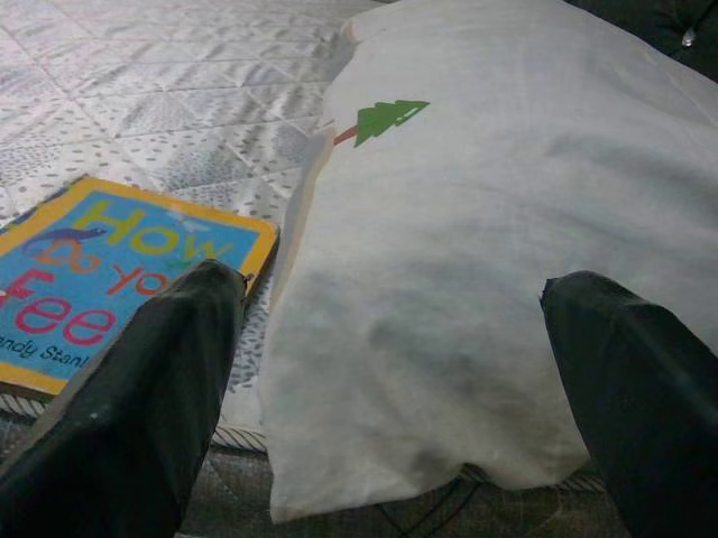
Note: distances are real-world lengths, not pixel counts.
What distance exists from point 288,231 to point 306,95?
42.1 cm

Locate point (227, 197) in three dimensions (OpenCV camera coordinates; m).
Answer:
(-0.120, -0.060, 0.403)

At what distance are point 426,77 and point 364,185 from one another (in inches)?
3.94

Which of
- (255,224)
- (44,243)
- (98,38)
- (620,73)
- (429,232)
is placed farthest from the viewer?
(98,38)

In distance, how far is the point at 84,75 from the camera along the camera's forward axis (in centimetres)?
52.9

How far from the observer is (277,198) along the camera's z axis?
41.7cm

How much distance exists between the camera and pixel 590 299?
0.272ft

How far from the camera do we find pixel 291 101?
59.2 centimetres

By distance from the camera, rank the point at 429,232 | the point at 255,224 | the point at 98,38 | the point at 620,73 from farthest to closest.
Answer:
1. the point at 98,38
2. the point at 255,224
3. the point at 620,73
4. the point at 429,232

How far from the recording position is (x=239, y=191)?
41.4 cm

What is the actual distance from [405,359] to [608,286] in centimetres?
12.8

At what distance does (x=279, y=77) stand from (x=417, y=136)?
18.84 inches

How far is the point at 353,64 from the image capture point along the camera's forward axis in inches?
14.47

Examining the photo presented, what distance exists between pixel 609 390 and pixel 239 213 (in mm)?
352

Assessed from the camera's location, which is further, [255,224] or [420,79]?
[255,224]

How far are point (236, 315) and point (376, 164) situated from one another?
0.161m

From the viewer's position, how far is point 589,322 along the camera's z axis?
0.082 meters

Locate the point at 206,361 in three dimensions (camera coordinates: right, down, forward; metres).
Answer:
(-0.027, 0.017, 0.078)

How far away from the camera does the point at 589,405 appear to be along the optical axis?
0.084 meters

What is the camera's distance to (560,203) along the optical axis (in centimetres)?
20.3

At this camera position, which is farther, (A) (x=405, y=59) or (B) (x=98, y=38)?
(B) (x=98, y=38)

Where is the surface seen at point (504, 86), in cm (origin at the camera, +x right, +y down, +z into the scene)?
(7.9, -10.0, 25.4)

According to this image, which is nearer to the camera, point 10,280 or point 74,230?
point 10,280
